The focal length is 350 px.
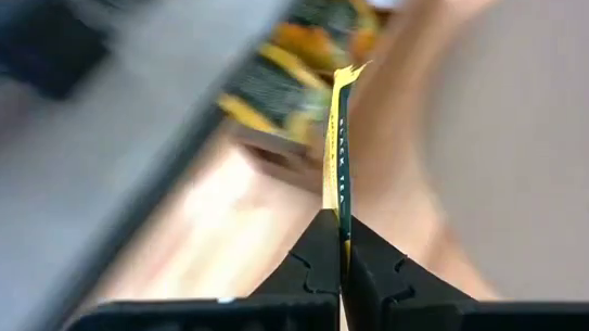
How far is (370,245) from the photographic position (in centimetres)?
8.1

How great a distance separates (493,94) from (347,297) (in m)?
0.246

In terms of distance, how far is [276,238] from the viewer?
275mm

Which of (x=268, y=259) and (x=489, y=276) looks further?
(x=268, y=259)

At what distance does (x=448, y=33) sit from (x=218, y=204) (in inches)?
10.30

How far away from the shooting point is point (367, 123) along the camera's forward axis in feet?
0.928

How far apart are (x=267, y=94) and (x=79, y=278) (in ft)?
0.765

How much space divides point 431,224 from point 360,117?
94mm

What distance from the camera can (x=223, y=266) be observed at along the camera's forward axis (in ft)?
0.916

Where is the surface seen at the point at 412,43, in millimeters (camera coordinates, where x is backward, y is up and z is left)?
(-306, 107, -105)

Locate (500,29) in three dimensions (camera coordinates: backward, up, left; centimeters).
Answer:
(-29.7, 11.8, -18.0)

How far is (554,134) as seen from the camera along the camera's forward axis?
23.5 centimetres

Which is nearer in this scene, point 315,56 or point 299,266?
point 299,266

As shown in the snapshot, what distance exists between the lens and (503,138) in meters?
0.247

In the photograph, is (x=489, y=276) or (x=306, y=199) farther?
(x=306, y=199)

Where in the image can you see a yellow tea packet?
(338, 142)

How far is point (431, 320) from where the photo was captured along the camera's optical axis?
45 millimetres

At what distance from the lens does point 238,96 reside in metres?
0.259
